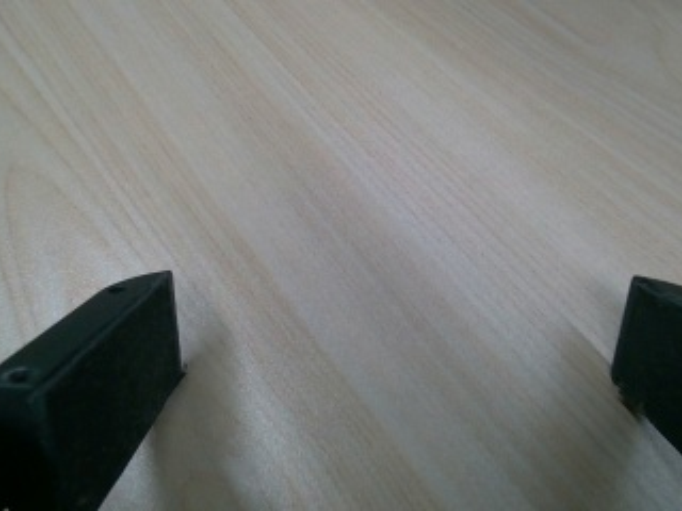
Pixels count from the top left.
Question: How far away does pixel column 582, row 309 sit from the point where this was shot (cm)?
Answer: Close to 10.2 centimeters.

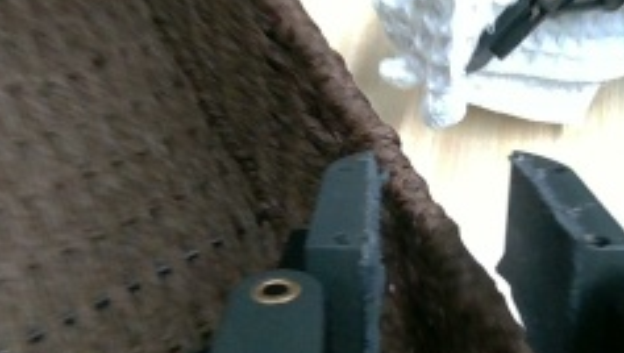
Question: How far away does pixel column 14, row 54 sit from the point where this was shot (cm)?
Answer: Close to 25.2 centimeters.

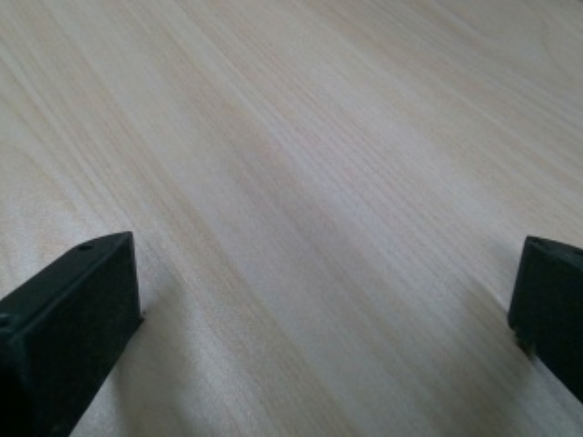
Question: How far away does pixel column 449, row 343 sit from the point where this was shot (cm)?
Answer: Close to 9.4 centimeters.

